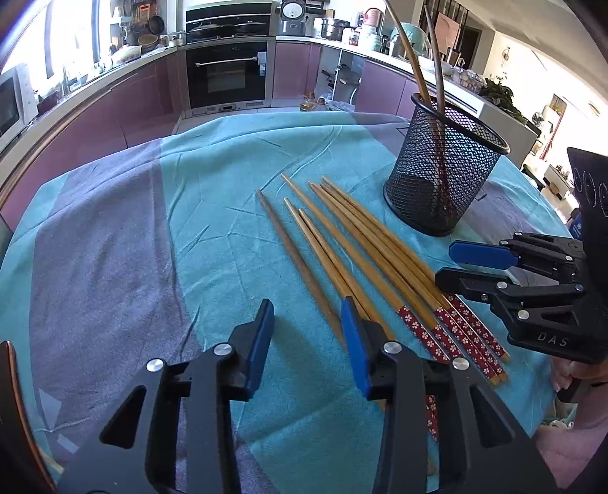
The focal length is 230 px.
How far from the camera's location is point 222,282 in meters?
0.128

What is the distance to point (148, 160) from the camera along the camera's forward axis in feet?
0.614

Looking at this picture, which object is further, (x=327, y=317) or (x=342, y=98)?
(x=342, y=98)

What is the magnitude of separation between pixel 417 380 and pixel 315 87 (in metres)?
2.310

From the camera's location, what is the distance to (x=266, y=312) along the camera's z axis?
0.344 feet

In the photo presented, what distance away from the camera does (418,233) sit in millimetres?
173

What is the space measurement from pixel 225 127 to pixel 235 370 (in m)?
0.252

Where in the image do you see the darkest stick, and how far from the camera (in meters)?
[300,262], 0.143 meters

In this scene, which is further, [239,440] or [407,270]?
[407,270]

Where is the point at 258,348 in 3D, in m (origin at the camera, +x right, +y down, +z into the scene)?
(-0.018, 0.039, 0.082)

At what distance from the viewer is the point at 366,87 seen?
3.556 ft

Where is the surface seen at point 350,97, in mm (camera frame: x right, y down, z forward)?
(323, -1079, 1428)

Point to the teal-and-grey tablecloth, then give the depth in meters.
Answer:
[114,247], 0.128 meters

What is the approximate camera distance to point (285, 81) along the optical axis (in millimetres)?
1918

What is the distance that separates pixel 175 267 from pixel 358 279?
114 mm

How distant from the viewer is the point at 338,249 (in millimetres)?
153

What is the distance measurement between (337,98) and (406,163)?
5.688ft

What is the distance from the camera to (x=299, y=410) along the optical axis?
0.091m

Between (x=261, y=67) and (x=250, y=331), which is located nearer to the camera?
(x=250, y=331)
